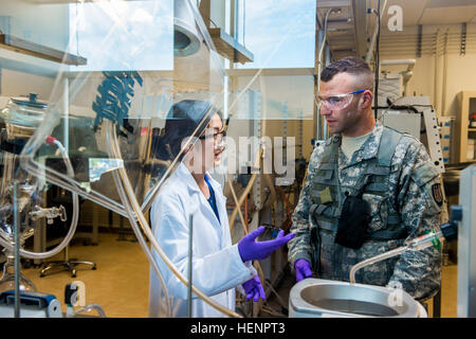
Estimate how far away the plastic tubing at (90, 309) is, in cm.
68.4
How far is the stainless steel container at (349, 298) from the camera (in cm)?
59.8
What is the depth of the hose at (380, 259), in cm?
67.1
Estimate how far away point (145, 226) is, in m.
0.703
